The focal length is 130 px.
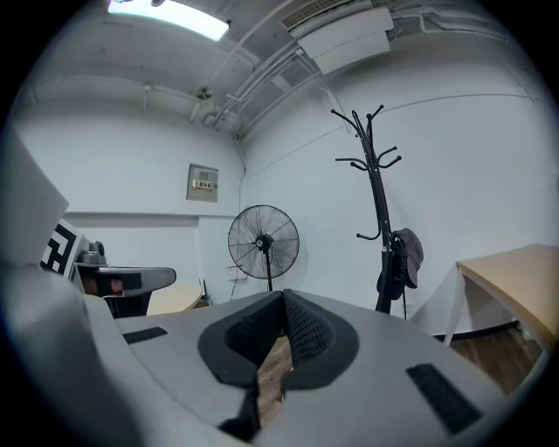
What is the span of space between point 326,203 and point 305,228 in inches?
14.21

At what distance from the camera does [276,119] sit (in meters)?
1.804

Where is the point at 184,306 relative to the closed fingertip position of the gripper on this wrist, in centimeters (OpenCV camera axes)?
(-53.9, 40.5, 47.5)

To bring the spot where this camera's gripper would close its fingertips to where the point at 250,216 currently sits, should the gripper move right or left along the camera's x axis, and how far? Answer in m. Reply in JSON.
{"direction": "left", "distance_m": 0.333}

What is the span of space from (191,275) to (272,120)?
269.0 centimetres

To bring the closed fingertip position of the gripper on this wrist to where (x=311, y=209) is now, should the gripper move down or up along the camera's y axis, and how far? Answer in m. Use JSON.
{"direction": "up", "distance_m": 0.229}

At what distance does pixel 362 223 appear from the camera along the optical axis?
1102 mm

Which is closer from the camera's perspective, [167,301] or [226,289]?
[167,301]

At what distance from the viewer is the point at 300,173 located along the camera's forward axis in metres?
1.554

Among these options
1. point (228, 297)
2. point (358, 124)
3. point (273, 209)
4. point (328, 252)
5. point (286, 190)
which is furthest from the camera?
point (228, 297)

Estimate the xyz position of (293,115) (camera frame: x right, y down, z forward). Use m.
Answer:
(0.176, -1.571, 1.589)

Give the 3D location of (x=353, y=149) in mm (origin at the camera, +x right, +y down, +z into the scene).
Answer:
(719, -756, 1135)

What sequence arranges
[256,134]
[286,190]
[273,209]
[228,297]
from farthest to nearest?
[256,134]
[228,297]
[286,190]
[273,209]

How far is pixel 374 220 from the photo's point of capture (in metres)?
1.030

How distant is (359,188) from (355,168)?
198mm

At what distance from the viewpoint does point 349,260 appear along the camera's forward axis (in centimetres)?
116.0

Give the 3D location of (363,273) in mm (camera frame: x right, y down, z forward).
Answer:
(753, 448, 1067)

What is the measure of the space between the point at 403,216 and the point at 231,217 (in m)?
2.204

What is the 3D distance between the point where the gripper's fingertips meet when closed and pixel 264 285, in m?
2.101

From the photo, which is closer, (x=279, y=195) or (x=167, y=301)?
(x=167, y=301)

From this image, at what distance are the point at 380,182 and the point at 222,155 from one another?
2.383m

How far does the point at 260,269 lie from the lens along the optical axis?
140.7 cm

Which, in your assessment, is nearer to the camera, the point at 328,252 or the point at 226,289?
the point at 328,252

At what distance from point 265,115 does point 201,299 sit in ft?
9.819

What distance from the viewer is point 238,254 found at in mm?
1335

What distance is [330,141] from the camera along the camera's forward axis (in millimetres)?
1285

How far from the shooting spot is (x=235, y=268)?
2009 millimetres
